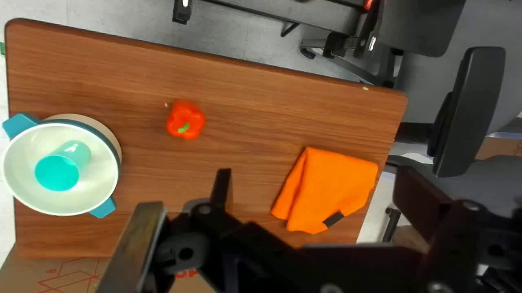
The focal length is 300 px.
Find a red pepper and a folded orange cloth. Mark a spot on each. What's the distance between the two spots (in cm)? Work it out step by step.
Red pepper: at (185, 120), depth ≈ 37.7 cm
Folded orange cloth: at (334, 183), depth ≈ 51.1 cm
Difference in the image plane ≈ 24.0 cm
Depth difference = 51.1 - 37.7 = 13.4 cm
Distance = √(difference in the image plane² + depth difference²) = √(24.0² + 13.4²) = 27.5 cm
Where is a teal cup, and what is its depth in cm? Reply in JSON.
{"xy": [61, 167], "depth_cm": 35.0}
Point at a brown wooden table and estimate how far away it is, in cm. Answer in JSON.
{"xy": [245, 106], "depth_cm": 44.8}
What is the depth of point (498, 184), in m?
0.69
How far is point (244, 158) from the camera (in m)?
0.48
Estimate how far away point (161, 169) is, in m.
0.45
